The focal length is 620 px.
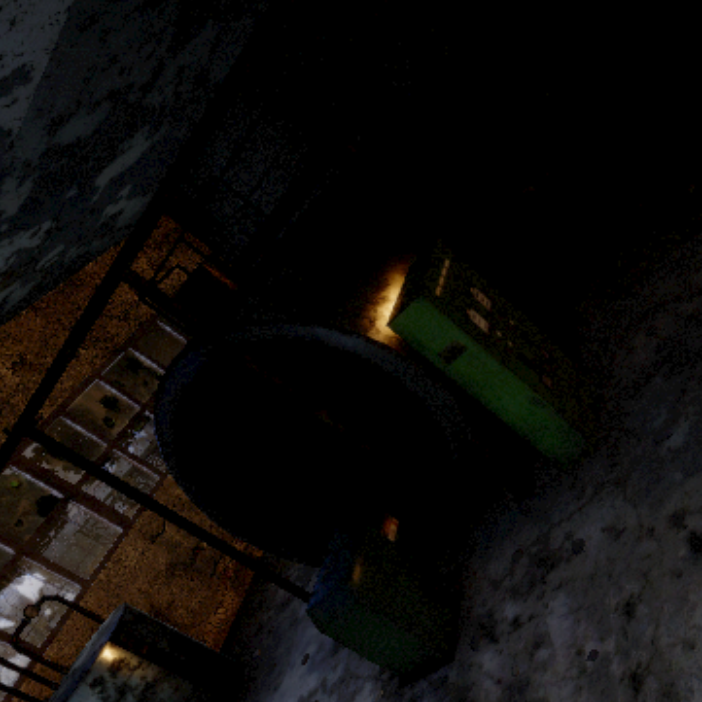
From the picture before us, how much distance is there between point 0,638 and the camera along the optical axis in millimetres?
10428

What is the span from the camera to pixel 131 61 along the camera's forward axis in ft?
33.3

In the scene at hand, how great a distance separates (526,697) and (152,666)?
6560mm

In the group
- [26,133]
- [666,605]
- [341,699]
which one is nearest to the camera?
[666,605]

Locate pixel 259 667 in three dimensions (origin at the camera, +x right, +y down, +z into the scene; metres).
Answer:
(-1.36, 5.00, 9.81)

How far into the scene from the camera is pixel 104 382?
47.8ft

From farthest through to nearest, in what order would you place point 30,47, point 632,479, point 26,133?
point 26,133, point 30,47, point 632,479

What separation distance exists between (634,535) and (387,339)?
2.84m

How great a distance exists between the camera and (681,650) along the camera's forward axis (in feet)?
12.2

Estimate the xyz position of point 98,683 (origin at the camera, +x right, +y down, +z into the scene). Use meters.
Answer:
(-3.38, 4.62, 8.97)

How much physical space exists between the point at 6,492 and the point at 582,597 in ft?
131

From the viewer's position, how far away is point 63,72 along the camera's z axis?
8687mm

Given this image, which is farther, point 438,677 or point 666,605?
point 438,677

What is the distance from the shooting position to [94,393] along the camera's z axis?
114ft

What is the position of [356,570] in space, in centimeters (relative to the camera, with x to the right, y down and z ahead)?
(9, 210, 584)

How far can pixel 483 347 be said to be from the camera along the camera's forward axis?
5.70 m

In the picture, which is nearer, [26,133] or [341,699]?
[341,699]

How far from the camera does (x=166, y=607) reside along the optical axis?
12.1 metres

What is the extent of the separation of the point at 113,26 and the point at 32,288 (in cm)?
670

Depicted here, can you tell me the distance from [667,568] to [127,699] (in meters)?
7.93

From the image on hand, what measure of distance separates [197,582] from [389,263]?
858cm

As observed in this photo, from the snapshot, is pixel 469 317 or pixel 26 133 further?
pixel 26 133

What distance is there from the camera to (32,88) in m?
8.32
